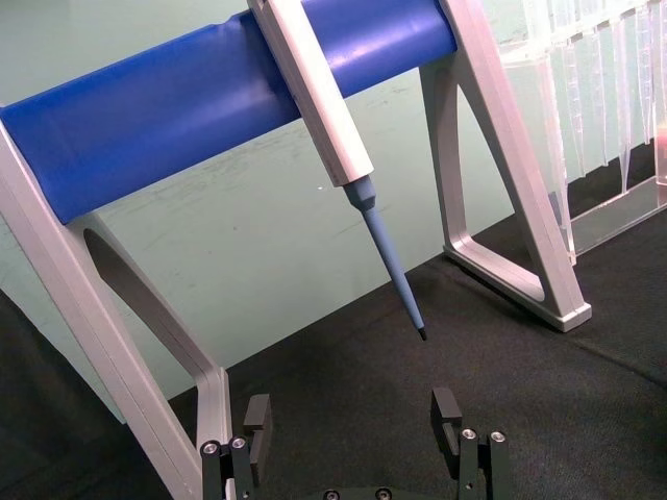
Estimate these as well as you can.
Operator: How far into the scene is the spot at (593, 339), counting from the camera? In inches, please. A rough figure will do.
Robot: Approximately 11 in.
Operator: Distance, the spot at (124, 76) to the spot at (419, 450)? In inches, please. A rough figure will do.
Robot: Approximately 11 in.
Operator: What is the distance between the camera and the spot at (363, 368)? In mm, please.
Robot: Approximately 327 mm.
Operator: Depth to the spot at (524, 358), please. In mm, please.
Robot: Approximately 280 mm.
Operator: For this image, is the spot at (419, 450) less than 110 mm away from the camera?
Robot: No.
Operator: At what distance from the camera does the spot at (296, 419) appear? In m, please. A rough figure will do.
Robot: Approximately 0.31 m.
